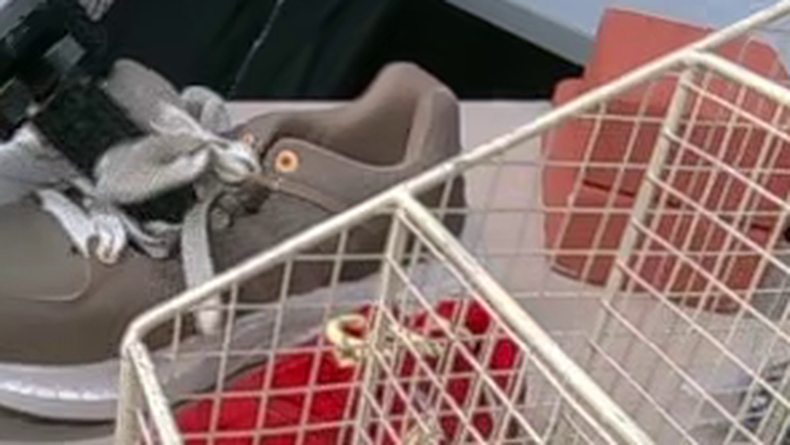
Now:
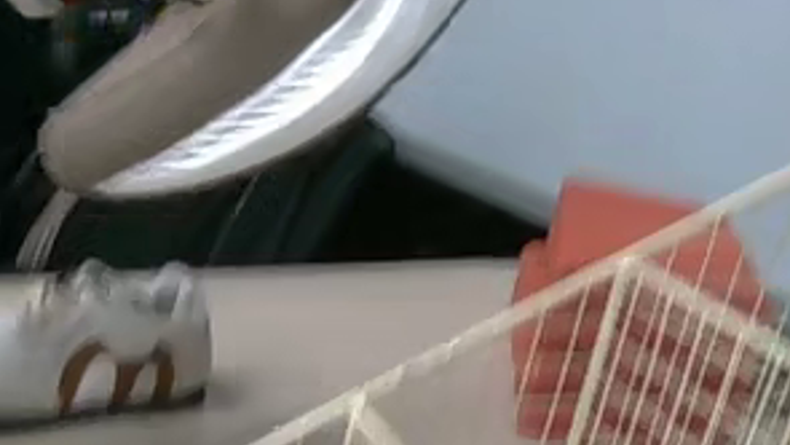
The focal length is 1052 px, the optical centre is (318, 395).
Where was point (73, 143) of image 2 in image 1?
moved
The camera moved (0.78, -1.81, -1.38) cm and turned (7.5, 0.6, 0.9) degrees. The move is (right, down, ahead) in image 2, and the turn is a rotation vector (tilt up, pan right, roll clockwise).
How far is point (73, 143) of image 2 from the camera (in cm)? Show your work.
In image 1: it moved, so can't triangulate
Depth ≈ 32.0 cm
